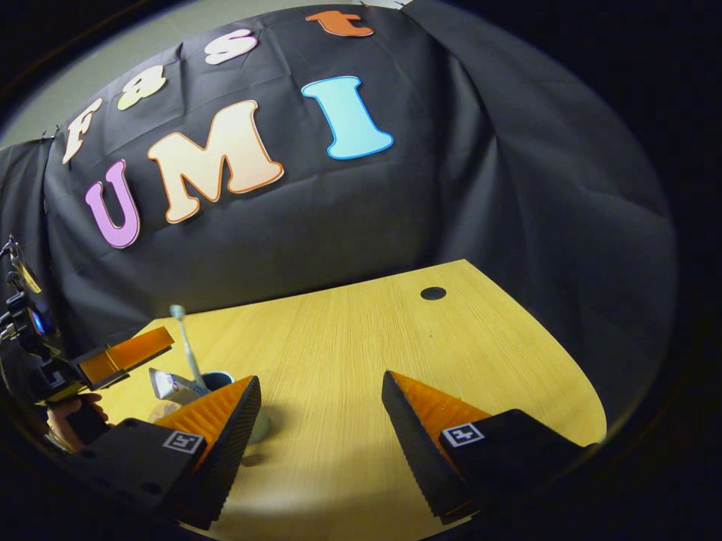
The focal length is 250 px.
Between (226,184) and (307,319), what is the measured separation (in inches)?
17.14

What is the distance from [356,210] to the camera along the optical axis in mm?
579

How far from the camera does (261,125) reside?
1.558ft

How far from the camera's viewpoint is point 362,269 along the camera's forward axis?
63.7cm

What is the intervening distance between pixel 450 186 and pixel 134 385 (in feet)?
3.141

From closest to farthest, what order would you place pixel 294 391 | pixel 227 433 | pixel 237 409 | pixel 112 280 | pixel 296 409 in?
1. pixel 227 433
2. pixel 237 409
3. pixel 296 409
4. pixel 294 391
5. pixel 112 280

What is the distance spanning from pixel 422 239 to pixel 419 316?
0.288m

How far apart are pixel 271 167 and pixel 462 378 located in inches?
24.37

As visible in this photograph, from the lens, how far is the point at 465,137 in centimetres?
52.5

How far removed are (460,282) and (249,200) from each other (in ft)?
1.775

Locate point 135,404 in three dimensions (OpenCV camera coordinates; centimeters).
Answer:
(-42.3, 30.5, 23.7)

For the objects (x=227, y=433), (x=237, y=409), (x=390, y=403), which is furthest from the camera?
(x=390, y=403)

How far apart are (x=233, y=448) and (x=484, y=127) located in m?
0.830

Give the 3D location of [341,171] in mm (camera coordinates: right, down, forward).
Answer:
(-38, -273, 544)

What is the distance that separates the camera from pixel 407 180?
1.852 feet

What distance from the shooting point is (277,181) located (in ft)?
1.752

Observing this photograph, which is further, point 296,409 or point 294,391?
point 294,391

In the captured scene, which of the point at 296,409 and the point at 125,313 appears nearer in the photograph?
the point at 296,409

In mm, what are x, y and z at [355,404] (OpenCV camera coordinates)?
(0, 187, 257)

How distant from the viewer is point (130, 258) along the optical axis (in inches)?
20.06

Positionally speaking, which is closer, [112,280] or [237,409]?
[237,409]

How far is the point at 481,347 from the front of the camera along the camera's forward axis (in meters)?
0.299

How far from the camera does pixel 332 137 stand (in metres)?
0.511
